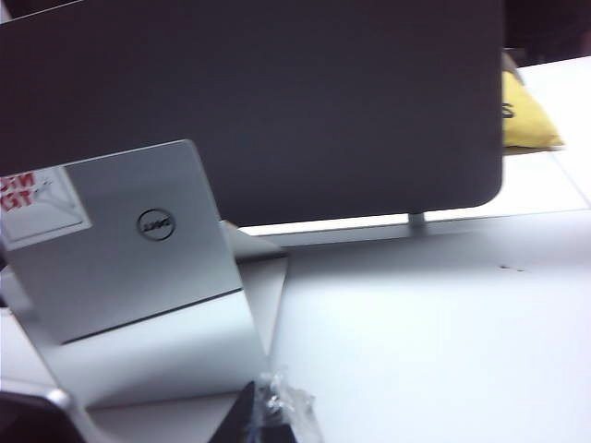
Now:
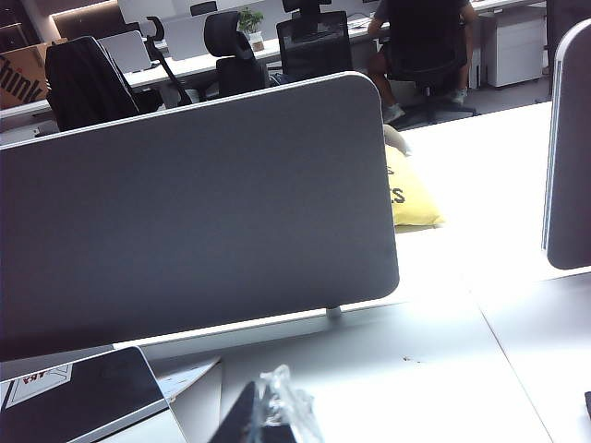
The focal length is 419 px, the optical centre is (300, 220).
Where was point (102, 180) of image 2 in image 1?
[180, 39]
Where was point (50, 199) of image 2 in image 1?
[130, 61]
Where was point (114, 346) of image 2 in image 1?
hidden
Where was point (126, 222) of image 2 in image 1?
[202, 91]
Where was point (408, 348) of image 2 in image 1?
[507, 258]
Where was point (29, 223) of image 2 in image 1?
[109, 89]
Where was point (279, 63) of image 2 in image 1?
hidden
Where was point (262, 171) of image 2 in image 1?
[351, 29]
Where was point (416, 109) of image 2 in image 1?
hidden
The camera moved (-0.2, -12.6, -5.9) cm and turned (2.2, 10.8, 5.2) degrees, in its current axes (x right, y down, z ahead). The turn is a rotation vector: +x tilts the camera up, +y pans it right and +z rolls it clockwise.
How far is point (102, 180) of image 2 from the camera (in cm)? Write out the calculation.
Match in image 1: (180, 39)
Lens distortion: small
Without the rotation = (180, 39) rotated by (-2.2, -10.8, -5.2) degrees = (75, 60)
Shift in y = 60 − 180 = -120 px
Pixels from centre = 60 − 220 = -160 px
Depth = (focal length × move down − pixels from centre × move ahead) ÷ shift = (419 × (-12.6) − (-160) × (-5.9)) ÷ (-120) = (-5279.4 − 944) ÷ (-120) = -6223.4 ÷ (-120) = 51.9 cm
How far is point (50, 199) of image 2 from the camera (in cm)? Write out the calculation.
Match in image 1: (130, 61)
Lens distortion: small
Without the rotation = (130, 61) rotated by (-2.2, -10.8, -5.2) degrees = (17, 85)
Shift in y = 85 − 199 = -114 px
Pixels from centre = 85 − 220 = -135 px
Depth = (focal length × move down − pixels from centre × move ahead) ÷ shift = (419 × (-12.6) − (-135) × (-5.9)) ÷ (-114) = (-5279.4 − 796.5) ÷ (-114) = -6075.9 ÷ (-114) = 53.3 cm
